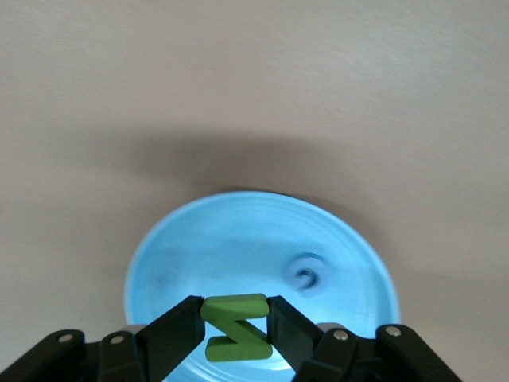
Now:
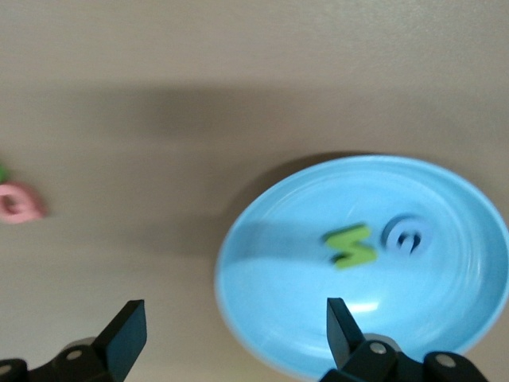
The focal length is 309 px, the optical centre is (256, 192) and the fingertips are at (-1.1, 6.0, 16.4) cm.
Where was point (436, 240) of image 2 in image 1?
[334, 280]
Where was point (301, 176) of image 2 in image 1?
[207, 203]
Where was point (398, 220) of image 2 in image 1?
[300, 256]
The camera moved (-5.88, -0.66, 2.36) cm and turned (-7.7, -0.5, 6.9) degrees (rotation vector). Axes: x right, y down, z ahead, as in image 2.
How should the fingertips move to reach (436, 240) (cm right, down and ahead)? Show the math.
Same point in image 1: (334, 280)
Lens distortion: small
Without the rotation = (334, 280) rotated by (7.7, 0.5, -6.9) degrees = (342, 227)
Shift in x = 342 - 436 = -94 px
Pixels from centre = 342 - 256 = 86 px
Depth = (focal length * move right - pixels from centre * move ahead) / shift = (309 * (-5.88) - 86 * 2.36) / (-94) = (-1816.92 - 202.96) / (-94) = -2019.88 / (-94) = 21.5 cm
Right of the camera ~ 12.7 cm
Down from the camera ~ 3.4 cm
Offset = (right, down, depth) - fingertips = (12.7, 3.4, 21.5) - (-1.1, 6.0, 16.4) = (13.8, -2.6, 5.1) cm
If I closed now, would that point be between the fingertips? no
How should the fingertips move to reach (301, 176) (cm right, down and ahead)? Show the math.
Same point in image 1: (207, 203)
Lens distortion: small
Without the rotation = (207, 203) rotated by (7.7, 0.5, -6.9) degrees = (209, 167)
Shift in x = 209 - 301 = -92 px
Pixels from centre = 209 - 256 = -47 px
Depth = (focal length * move right - pixels from centre * move ahead) / shift = (309 * (-5.88) - (-47) * 2.36) / (-92) = (-1816.92 - (-110.92)) / (-92) = -1706 / (-92) = 18.5 cm
Right of the camera = (x - centre x) * depth / focal length = (301 - 256) * 18.5 / 309 = 2.7 cm
Down from the camera = (y - centre y) * depth / focal length = (176 - 192) * 18.5 / 309 = -1.0 cm
Offset = (right, down, depth) - fingertips = (2.7, -1.0, 18.5) - (-1.1, 6.0, 16.4) = (3.8, -7.0, 2.1) cm
If I closed now, would that point be between the fingertips? no
